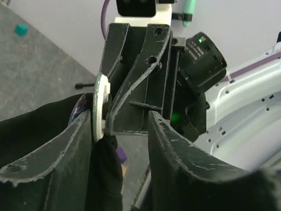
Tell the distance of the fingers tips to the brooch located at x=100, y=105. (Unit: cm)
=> 2.6 centimeters
